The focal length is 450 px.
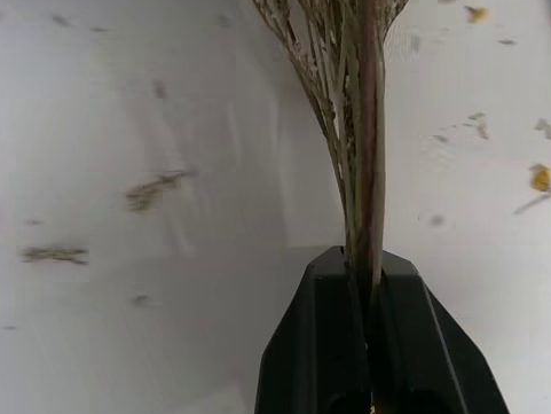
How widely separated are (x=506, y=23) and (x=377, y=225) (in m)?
0.087

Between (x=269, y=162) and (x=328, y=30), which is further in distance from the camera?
(x=269, y=162)

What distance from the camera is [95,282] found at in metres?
0.112

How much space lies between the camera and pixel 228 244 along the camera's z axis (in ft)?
0.376

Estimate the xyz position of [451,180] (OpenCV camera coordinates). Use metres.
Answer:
(0.049, -0.007, 0.122)

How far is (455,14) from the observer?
123mm

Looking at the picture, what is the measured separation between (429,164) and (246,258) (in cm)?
5.5

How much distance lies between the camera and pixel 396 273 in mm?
78

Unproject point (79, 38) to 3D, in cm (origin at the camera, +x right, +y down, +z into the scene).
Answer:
(-4.6, -3.9, 11.0)

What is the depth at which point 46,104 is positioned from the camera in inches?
4.35

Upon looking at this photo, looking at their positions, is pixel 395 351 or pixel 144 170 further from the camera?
pixel 144 170

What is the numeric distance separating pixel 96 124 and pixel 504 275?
0.380 feet

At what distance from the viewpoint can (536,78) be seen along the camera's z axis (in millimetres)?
126

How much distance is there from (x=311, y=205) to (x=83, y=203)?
0.182 ft

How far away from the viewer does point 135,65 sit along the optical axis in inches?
4.41

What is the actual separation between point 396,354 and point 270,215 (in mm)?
58

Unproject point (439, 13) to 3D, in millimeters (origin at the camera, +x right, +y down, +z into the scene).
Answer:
(45, -53, 123)

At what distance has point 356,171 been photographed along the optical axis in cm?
7.8

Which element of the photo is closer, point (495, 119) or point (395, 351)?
point (395, 351)

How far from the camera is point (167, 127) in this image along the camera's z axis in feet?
0.372
